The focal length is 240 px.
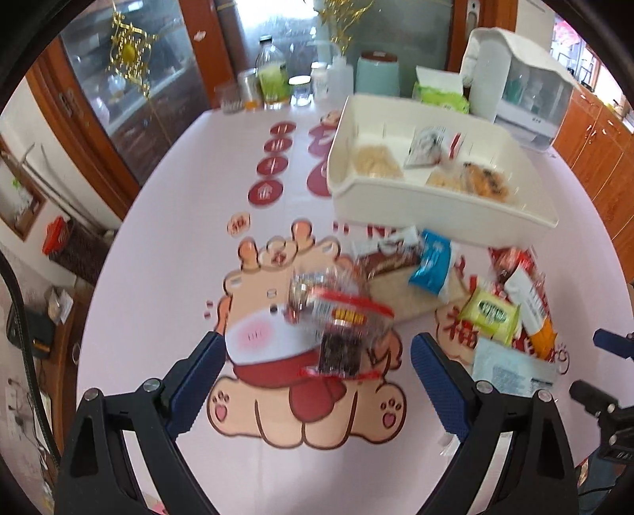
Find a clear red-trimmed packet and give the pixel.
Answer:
[337,321]

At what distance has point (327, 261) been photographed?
0.937ft

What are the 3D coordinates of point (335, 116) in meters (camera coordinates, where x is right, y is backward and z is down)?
(0.045, -0.458, -0.333)

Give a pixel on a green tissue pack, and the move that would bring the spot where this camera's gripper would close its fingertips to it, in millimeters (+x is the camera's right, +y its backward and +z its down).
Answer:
[440, 95], offset (290, -273, -436)

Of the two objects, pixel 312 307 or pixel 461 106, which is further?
pixel 461 106

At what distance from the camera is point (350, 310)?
0.717ft

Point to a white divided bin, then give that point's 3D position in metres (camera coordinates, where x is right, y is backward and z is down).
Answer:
(444, 206), at (0.140, -0.233, -0.068)

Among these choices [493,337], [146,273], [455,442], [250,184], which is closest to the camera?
[455,442]

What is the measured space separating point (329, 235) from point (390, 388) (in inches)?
7.54

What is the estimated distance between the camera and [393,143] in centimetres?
39.1

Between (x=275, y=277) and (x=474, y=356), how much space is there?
0.790 ft

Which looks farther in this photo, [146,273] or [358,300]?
[146,273]

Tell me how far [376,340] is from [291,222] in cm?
18.3

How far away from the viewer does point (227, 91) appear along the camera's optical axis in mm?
467

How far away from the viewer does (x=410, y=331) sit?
23.7 cm

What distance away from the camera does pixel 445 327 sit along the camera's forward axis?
234 mm

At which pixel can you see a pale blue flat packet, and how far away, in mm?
(511, 369), 177 mm

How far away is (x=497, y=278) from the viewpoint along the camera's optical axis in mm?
254

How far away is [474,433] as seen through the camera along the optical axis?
0.045 m

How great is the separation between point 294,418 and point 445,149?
0.387 m

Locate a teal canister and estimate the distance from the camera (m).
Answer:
[377, 75], 0.406 m

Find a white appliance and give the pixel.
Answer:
(523,87)

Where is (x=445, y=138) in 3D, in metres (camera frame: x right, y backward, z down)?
(0.193, -0.286, -0.193)
